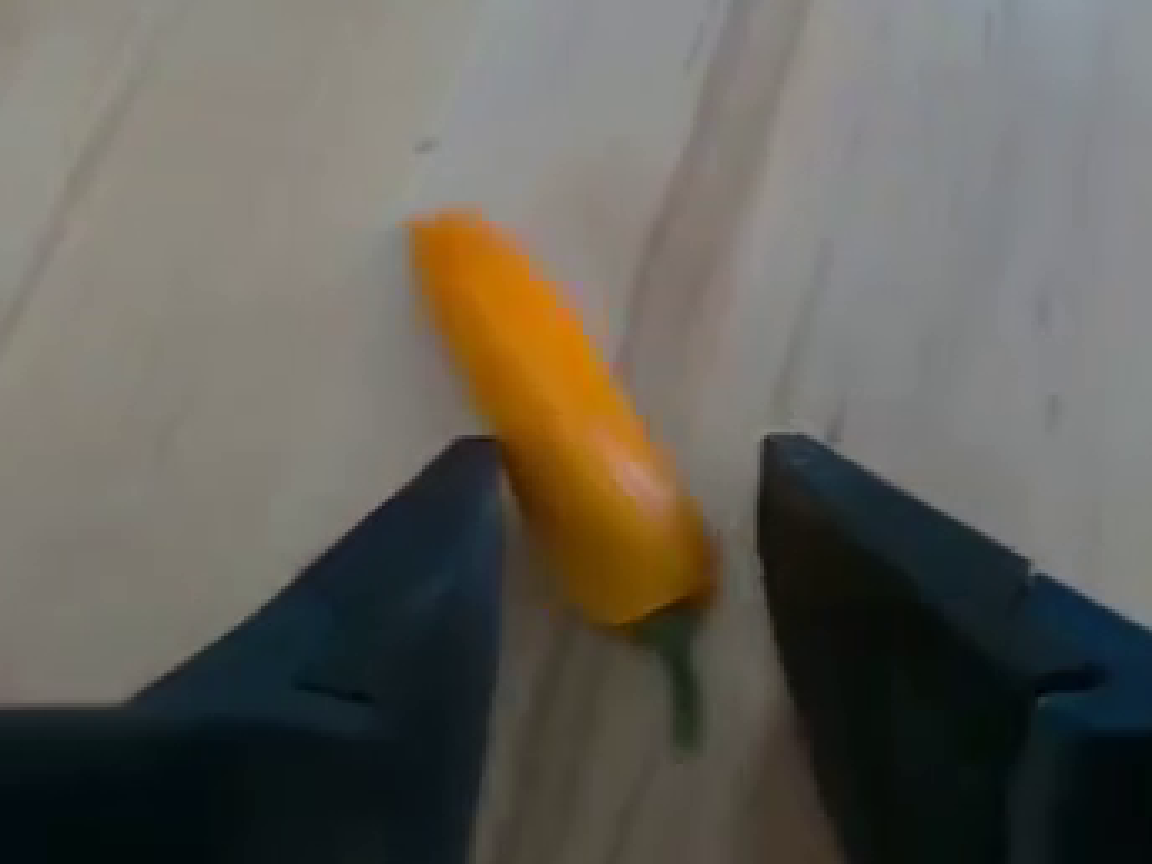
width of the orange pepper in scene = 0.6 inches
object length the orange pepper = 2.2 inches
